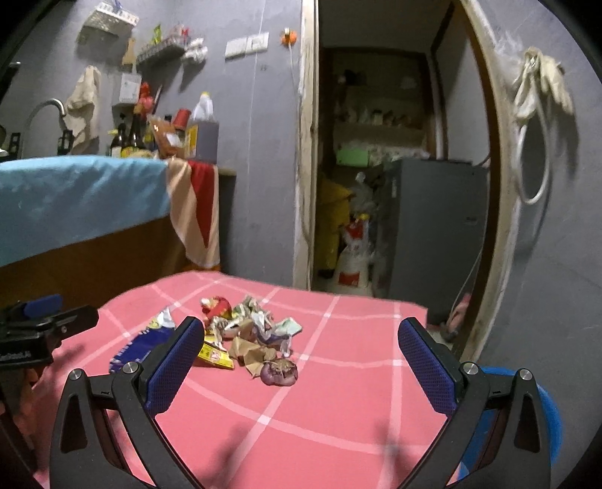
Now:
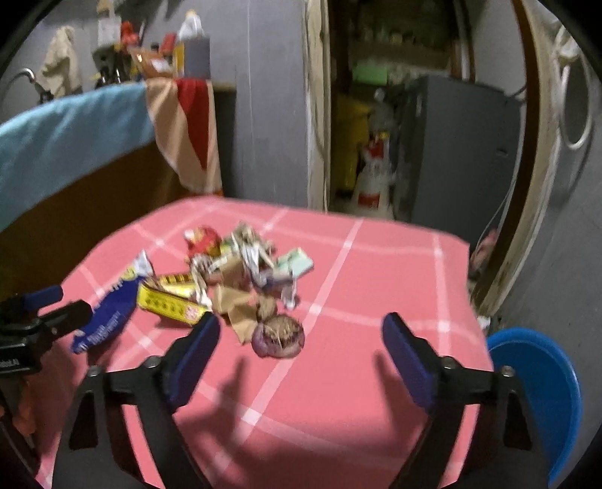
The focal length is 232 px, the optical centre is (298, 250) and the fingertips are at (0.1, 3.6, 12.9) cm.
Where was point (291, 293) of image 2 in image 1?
[287, 346]
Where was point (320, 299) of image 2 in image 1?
[307, 351]
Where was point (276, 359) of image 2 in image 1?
[279, 386]
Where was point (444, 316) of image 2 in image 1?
[397, 356]
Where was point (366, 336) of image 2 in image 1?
[342, 372]
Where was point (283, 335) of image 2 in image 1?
[284, 369]
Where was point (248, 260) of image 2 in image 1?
[256, 322]
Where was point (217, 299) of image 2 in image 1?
[235, 346]
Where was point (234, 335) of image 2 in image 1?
[247, 371]
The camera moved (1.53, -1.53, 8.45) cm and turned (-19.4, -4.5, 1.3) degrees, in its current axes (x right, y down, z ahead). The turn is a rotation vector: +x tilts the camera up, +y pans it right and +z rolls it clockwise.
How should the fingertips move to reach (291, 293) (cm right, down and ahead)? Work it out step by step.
In image 1: (287, 346)
Lens distortion: too large to triangulate
Estimated depth ≈ 18.3 cm
Right of the camera = (x − centre x) × depth ÷ focal length = (291 − 298) × 18.3 ÷ 232 = -0.6 cm
Down from the camera = (y − centre y) × depth ÷ focal length = (293 − 250) × 18.3 ÷ 232 = 3.4 cm
Offset = (right, down, depth) − fingertips = (-0.6, 3.4, 18.3) − (0.1, 3.6, 12.9) = (-0.7, -0.2, 5.4) cm
Between the fingers? no
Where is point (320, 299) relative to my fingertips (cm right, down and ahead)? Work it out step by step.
In image 1: (307, 351)
Lens distortion: too large to triangulate
Estimated depth ≈ 19.6 cm
Right of the camera = (x − centre x) × depth ÷ focal length = (320 − 298) × 19.6 ÷ 232 = 1.9 cm
Down from the camera = (y − centre y) × depth ÷ focal length = (299 − 250) × 19.6 ÷ 232 = 4.1 cm
Offset = (right, down, depth) − fingertips = (1.9, 4.1, 19.6) − (0.1, 3.6, 12.9) = (1.8, 0.5, 6.7) cm
Between the fingers? no
